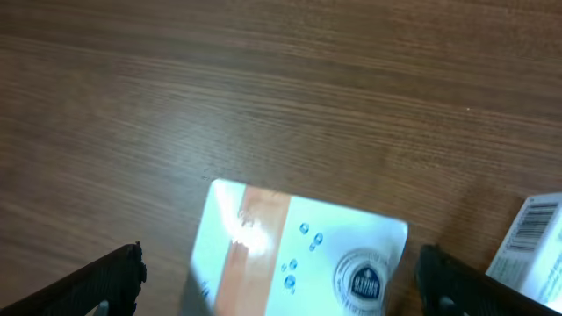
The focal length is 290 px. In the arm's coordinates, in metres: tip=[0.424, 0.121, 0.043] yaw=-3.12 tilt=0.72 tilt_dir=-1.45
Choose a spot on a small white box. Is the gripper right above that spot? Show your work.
Small white box: at (525, 267)
Going straight down, the gripper lands at: (289, 250)
Offset right in the image ≈ 0.100 m
Offset up in the image ≈ -0.004 m
Image right, in the arm's axes = (cos(yaw), sin(yaw)) = (cos(-3.12), sin(-3.12)) = (-1.000, -0.022)
Image up, in the arm's axes = (-sin(yaw), cos(yaw)) = (0.022, -1.000)
Move = offset right × image right + offset up × image up = 0.100 × (-1.000, -0.022) + (-0.004) × (0.022, -1.000) = (-0.100, 0.002) m
New position = tip + move = (0.424, 0.121) + (-0.100, 0.002) = (0.324, 0.123) m
Distance to move = √((-0.100)² + 0.002²) = 0.100 m
Lined up (within 0.02 m)? 0.100 ≥ 0.02, so no
